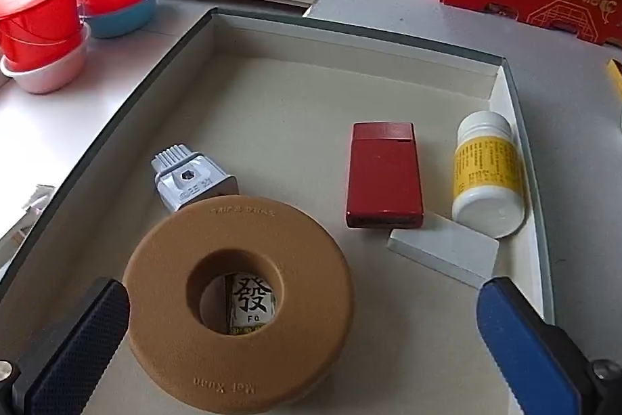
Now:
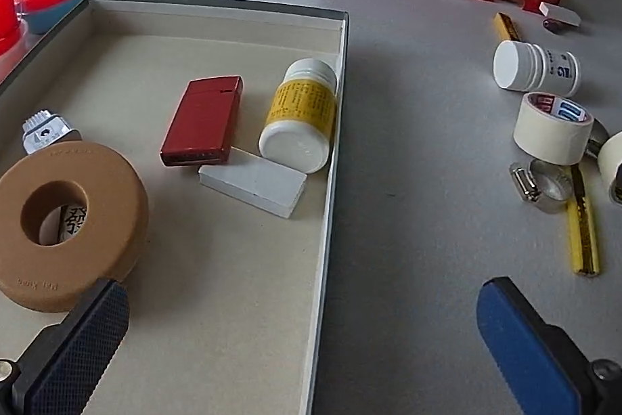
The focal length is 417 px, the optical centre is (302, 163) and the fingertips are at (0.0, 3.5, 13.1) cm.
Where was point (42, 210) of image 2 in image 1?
[205, 279]
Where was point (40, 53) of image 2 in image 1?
[162, 74]
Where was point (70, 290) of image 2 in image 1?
[271, 395]
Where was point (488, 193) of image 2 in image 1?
out of view
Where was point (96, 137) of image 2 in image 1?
[256, 186]
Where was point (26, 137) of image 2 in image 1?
[161, 178]
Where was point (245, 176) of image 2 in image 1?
[441, 243]
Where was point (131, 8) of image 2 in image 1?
[259, 27]
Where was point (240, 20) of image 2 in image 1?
[384, 53]
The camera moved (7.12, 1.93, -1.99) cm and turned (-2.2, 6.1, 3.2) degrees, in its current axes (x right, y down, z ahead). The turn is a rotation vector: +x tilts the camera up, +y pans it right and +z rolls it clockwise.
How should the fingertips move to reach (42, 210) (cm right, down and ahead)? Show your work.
In image 1: (205, 279)
Lens distortion: too large to triangulate
Estimated depth ≈ 16.5 cm
Right of the camera ≈ -12.0 cm
Down from the camera ≈ 2.2 cm
Offset = (right, down, depth) − fingertips = (-12.0, 2.2, 16.5) − (0.0, 3.5, 13.1) = (-12.0, -1.3, 3.4) cm
Is that point where the fingertips would close? no
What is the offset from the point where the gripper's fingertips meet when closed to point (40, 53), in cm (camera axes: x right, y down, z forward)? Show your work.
In image 1: (162, 74)
Lens distortion: too large to triangulate
Estimated depth ≈ 23.5 cm
Right of the camera ≈ -17.7 cm
Down from the camera ≈ -7.4 cm
Offset = (right, down, depth) − fingertips = (-17.7, -7.4, 23.5) − (0.0, 3.5, 13.1) = (-17.7, -10.9, 10.4) cm
Is that point where the fingertips would close? no
